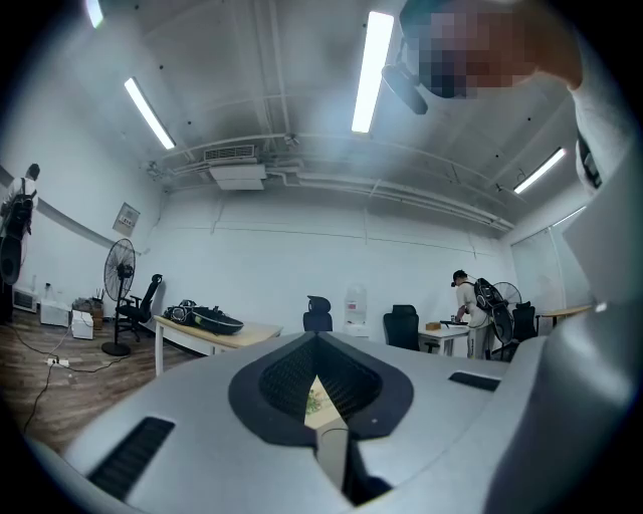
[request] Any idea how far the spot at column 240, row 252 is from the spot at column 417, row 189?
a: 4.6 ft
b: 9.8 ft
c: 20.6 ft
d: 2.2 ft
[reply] b
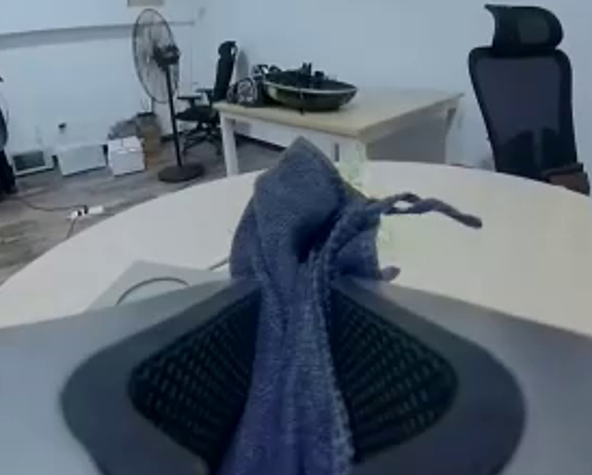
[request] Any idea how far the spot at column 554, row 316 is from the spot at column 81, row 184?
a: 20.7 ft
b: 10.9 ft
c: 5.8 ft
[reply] b
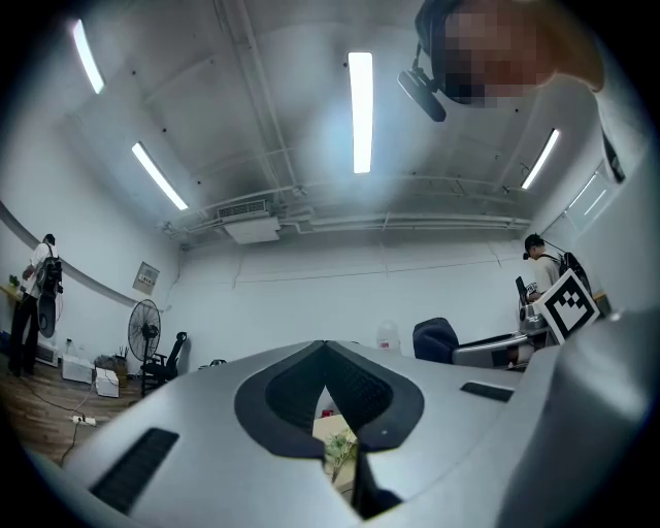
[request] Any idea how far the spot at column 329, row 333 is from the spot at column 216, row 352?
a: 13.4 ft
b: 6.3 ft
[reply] b
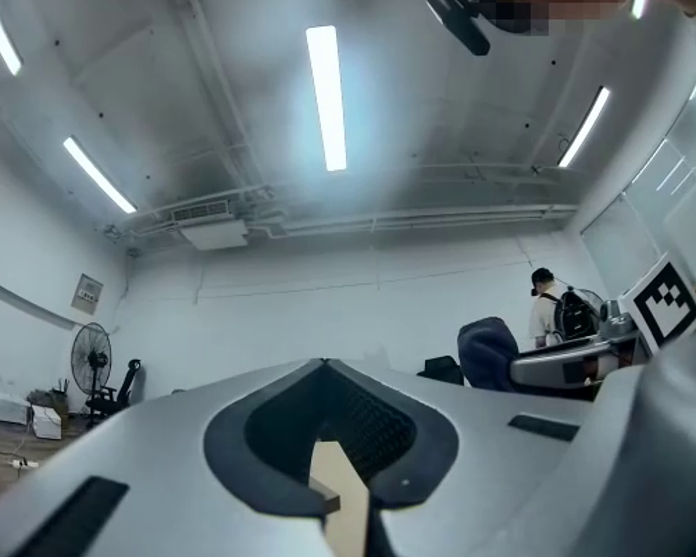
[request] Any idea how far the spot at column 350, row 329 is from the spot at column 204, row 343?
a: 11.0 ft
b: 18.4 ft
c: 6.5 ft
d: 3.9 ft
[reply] c
